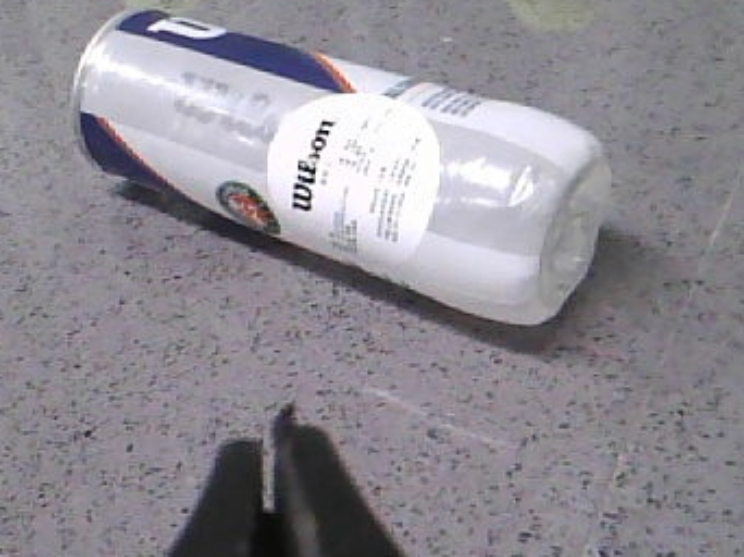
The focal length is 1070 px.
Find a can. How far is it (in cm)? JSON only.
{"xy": [464, 196], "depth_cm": 35.2}
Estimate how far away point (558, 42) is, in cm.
52.9
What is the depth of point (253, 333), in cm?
39.9
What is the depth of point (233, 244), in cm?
44.1
